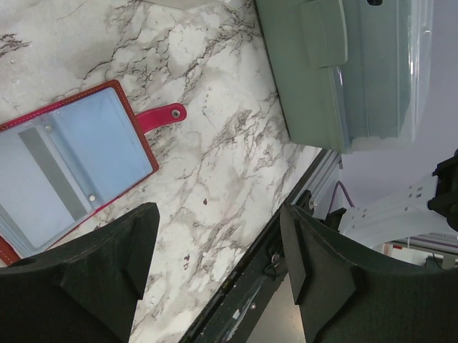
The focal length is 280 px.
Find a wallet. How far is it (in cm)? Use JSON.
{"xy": [74, 153], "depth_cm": 24.3}
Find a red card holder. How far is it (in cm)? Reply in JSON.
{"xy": [154, 118], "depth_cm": 30.3}
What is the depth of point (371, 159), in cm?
74.1
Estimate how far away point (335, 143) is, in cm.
49.0
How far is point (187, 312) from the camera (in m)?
0.386
